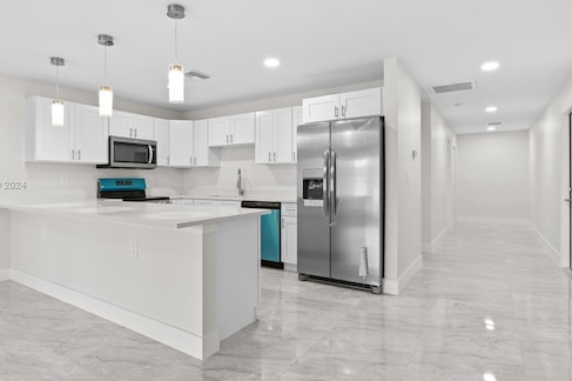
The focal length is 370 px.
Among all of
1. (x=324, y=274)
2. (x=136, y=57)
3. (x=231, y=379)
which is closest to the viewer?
(x=231, y=379)

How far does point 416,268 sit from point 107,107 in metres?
4.03

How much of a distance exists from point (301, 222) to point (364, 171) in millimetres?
953

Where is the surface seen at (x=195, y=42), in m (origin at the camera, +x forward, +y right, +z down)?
(3.28, -0.82, -1.33)

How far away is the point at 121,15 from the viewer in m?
2.68

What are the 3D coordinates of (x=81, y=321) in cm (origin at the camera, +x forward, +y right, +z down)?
(294, -168, 108)

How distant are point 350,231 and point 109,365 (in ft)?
8.59

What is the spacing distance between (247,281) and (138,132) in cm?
338

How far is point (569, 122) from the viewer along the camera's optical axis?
16.9 feet

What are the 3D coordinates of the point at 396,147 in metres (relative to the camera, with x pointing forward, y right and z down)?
(3.98, 1.12, -0.44)

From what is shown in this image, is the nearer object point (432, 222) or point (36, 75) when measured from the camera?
point (36, 75)

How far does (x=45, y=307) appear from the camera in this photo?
323 centimetres

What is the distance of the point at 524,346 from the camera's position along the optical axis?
2791mm

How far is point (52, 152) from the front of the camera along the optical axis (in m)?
4.21

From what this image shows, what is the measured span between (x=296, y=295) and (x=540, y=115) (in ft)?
21.3

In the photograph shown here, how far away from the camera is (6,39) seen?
3027 millimetres

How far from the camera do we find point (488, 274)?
15.9 ft

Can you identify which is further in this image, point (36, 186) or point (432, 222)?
point (432, 222)

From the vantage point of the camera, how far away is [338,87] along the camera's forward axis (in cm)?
501

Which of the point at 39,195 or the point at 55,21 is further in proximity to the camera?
the point at 39,195

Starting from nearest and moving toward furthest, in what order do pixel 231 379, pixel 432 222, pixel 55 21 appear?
pixel 231 379 < pixel 55 21 < pixel 432 222

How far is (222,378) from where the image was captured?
2.18 metres

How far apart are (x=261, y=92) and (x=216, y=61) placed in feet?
4.67
